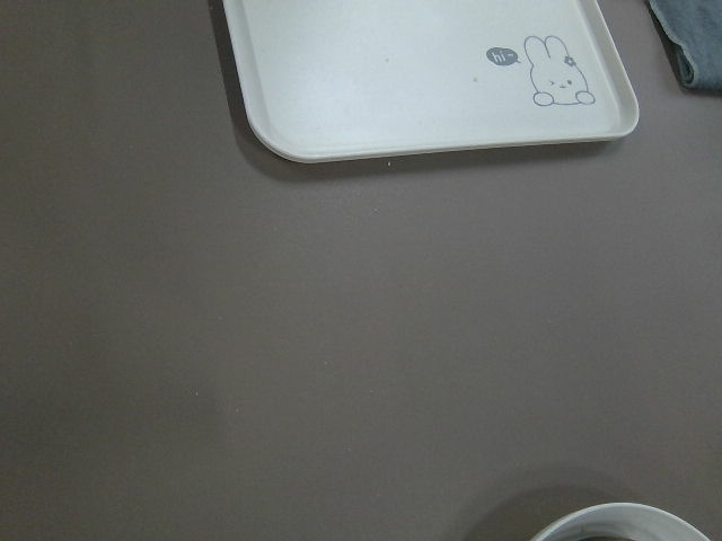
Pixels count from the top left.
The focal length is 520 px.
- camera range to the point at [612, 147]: 16.0 in
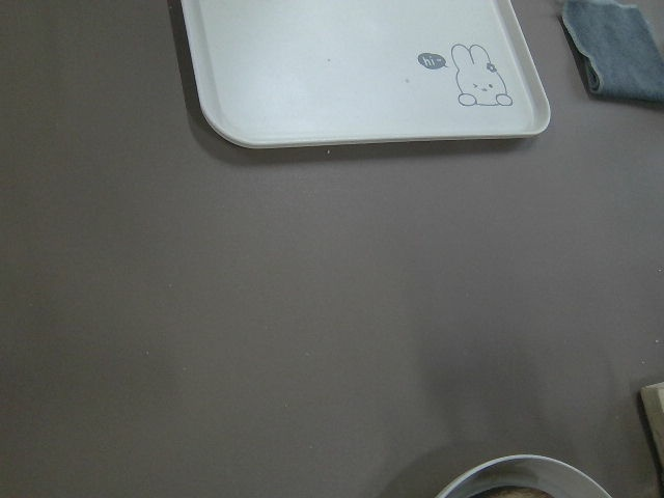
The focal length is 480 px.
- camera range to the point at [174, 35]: 13.1 in
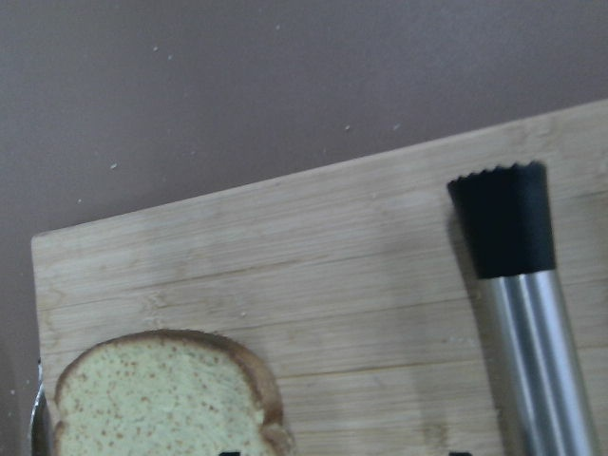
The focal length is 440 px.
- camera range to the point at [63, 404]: 7.6 in
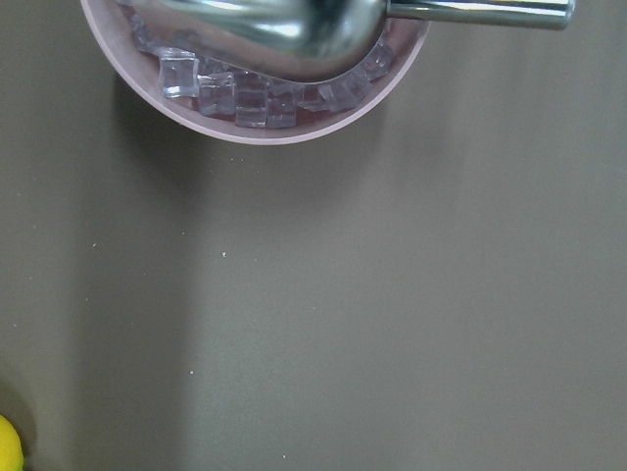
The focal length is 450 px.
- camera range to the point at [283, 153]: 13.8 in
